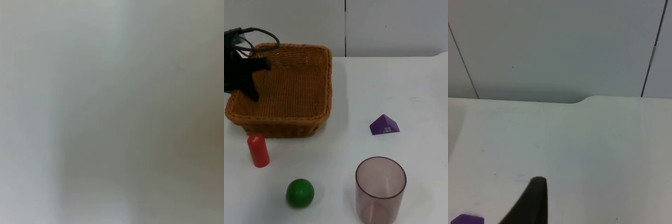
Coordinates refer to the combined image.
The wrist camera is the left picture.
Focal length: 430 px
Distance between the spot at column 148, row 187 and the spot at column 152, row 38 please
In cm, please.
4.7 centimetres
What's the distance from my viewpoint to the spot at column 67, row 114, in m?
0.128 metres
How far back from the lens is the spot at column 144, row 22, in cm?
13.0 centimetres
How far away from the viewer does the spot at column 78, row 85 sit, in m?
0.128 metres
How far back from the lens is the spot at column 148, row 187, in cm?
13.6 centimetres
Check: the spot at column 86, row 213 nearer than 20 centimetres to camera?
yes
